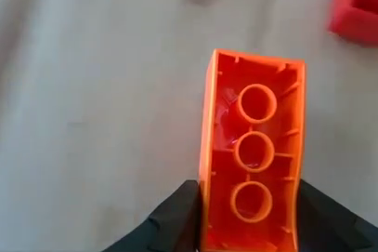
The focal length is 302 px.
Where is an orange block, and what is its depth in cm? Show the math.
Position in the image: (250, 151)
Endpoints: (201, 151), (302, 157)
Size in the image = sqrt((302 - 201)^2 + (157 - 151)^2) = 101 px
Real size ≈ 3.2 cm
Depth = focal length * real size / size in the image = 302 * 3.2 / 101 = 9.6 cm
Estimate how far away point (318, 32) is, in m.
0.13
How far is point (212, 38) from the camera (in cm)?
12.9
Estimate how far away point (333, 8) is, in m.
0.13
